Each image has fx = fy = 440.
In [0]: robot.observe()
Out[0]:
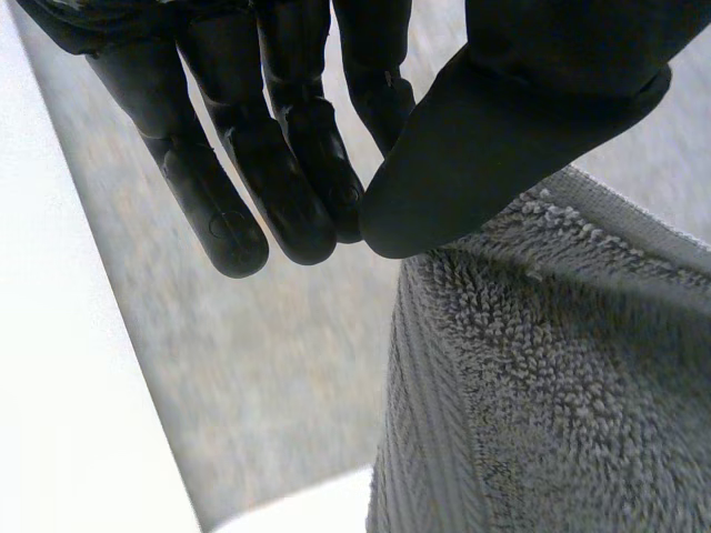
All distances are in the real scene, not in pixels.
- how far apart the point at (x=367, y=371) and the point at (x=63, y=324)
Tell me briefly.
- It's about 0.447 m.
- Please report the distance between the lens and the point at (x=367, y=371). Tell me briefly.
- That's 0.710 m.
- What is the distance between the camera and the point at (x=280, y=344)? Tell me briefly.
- Around 0.706 m.
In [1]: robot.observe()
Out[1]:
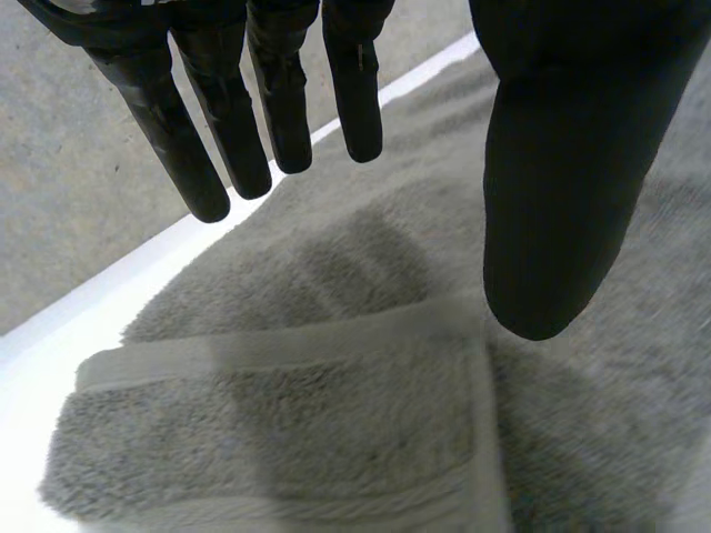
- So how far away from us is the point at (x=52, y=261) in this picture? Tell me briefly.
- Around 0.563 m.
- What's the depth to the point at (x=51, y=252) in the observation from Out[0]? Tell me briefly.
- It's roughly 0.626 m from the lens.
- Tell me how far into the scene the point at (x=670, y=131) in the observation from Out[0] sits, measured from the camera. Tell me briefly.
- Its depth is about 0.729 m.
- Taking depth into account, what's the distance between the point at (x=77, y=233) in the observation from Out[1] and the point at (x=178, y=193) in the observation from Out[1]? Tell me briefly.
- I get 0.138 m.
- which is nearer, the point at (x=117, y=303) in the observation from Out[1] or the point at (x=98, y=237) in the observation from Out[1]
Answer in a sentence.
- It looks like the point at (x=117, y=303) in the observation from Out[1] is nearer.
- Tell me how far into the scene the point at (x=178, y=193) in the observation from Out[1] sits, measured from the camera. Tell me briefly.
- 0.613 m, roughly.
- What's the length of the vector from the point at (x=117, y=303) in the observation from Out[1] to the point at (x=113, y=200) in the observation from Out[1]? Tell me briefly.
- approx 0.185 m
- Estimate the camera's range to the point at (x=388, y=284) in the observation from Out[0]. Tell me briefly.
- About 0.712 m.
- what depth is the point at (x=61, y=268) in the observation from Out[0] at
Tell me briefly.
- Depth: 0.633 m.
